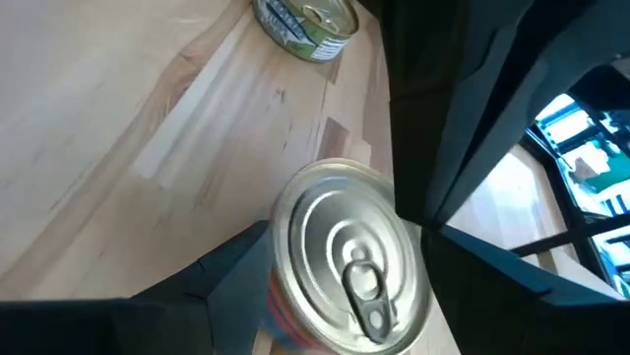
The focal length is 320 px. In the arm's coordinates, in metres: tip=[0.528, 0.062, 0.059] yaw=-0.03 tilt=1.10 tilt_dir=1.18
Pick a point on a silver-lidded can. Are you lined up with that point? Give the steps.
Silver-lidded can: pixel (331, 320)
Spot straight below the gripper: (352, 232)
Error right in the picture: about 0.007 m (measured in the arm's xy plane; from this camera angle, the point appears left of the landing spot)
Error up in the picture: about -0.024 m
Picture right, in the arm's axes = (cos(yaw), sin(yaw)) = (cos(-0.03), sin(-0.03)) = (1.000, -0.030)
Picture up, in the arm's axes = (-sin(yaw), cos(yaw)) = (0.030, 1.000)
Move = error right * picture right + error up * picture up = 0.007 * (1.000, -0.030) + (-0.024) * (0.030, 1.000) = (0.006, -0.024) m
Goal = tip + move = (0.528, 0.062) + (0.006, -0.024) = (0.534, 0.038) m
Distance to move = sqrt(0.006^2 + (-0.024)^2) = 0.025 m
Lined up (within 0.02 m)? 0.025 >= 0.02, so no
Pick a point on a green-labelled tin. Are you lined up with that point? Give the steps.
Green-labelled tin: pixel (311, 26)
Spot straight below the gripper: (352, 232)
Error right in the picture: about -0.001 m
Error up in the picture: about 0.180 m
Picture right, in the arm's axes = (cos(yaw), sin(yaw)) = (cos(-0.03), sin(-0.03)) = (1.000, -0.030)
Picture up, in the arm's axes = (-sin(yaw), cos(yaw)) = (0.030, 1.000)
Move = error right * picture right + error up * picture up = -0.001 * (1.000, -0.030) + 0.180 * (0.030, 1.000) = (0.004, 0.180) m
Goal = tip + move = (0.528, 0.062) + (0.004, 0.180) = (0.532, 0.242) m
Distance to move = sqrt(0.004^2 + 0.180^2) = 0.180 m
Lined up (within 0.02 m)? 0.180 >= 0.02, so no
